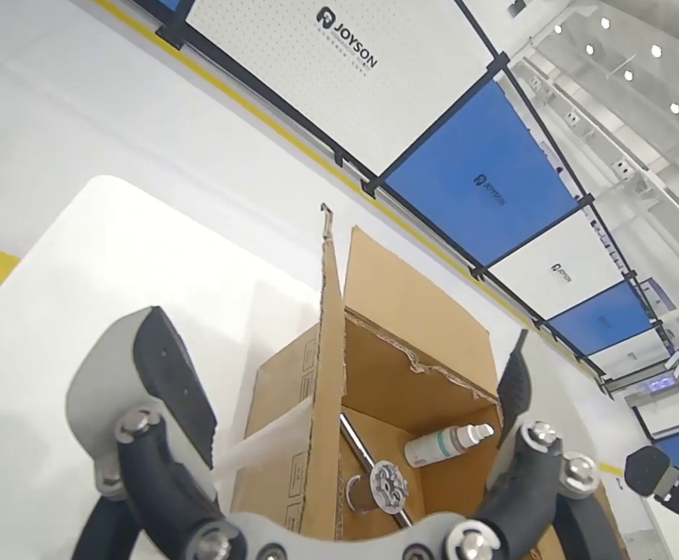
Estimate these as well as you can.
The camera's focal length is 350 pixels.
Need to know the nearer one: pixel (367, 200) or pixel (159, 408).
Answer: Pixel (159, 408).
What is the depth value of pixel (566, 181)? Answer in metres.
Answer: Approximately 2.67 m.
In this image, which is closer: pixel (552, 36) or pixel (296, 149)?
Answer: Pixel (296, 149).
Which is closest to the camera between pixel (7, 214) and pixel (349, 204)?
Answer: Pixel (7, 214).
